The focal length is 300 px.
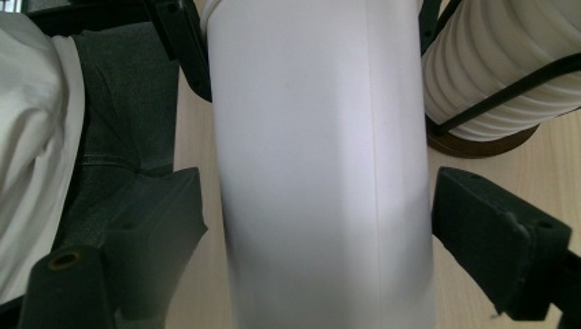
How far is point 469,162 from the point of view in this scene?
0.741 feet

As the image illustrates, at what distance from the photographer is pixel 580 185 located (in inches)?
8.67

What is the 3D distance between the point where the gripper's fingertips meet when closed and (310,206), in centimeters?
4.3

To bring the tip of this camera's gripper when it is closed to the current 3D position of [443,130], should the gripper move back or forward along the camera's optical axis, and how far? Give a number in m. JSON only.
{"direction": "forward", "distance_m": 0.095}

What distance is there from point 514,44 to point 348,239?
0.127 metres

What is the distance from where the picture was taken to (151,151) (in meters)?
0.343

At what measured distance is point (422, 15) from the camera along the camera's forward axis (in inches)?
4.34

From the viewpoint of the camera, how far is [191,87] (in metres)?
0.112

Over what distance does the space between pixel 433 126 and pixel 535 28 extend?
10.0cm

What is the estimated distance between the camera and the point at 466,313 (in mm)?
212

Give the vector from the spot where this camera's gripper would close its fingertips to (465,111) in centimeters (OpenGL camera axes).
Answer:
(9.5, 3.8, -6.3)

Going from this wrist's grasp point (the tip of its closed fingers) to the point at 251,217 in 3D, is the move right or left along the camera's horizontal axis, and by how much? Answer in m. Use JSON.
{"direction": "left", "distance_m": 0.020}

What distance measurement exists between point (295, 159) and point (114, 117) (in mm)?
314

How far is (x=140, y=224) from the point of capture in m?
0.062

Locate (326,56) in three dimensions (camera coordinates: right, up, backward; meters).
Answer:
(0.008, 0.024, -0.067)

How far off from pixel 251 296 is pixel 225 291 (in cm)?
15.7

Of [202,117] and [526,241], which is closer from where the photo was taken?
[526,241]

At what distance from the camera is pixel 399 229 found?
7.3 centimetres

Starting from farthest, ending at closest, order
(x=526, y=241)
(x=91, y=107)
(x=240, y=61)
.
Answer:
(x=91, y=107) > (x=240, y=61) > (x=526, y=241)

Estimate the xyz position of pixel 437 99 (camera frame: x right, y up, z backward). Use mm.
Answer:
(98, 43, -197)

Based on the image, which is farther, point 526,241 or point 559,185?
point 559,185

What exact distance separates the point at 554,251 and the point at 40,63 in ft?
1.228

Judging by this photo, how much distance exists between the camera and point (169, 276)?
7.2 cm

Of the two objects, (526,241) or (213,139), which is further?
(213,139)

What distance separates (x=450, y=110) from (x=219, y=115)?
0.537 feet

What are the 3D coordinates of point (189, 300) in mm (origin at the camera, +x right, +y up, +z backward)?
(-74, -101, -220)

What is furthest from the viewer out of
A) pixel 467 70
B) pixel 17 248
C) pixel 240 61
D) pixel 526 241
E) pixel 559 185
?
pixel 17 248
